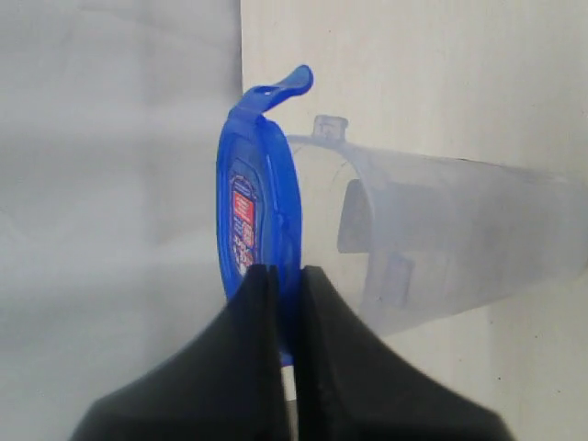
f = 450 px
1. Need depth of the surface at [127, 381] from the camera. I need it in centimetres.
about 45.8 centimetres
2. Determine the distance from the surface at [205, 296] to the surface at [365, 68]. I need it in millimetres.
about 300 millimetres
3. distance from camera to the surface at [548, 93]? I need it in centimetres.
about 24.9 centimetres
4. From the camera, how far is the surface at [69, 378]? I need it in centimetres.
about 42.5 centimetres
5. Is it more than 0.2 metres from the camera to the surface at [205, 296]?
yes
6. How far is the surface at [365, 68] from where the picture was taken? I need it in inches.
about 14.5 inches
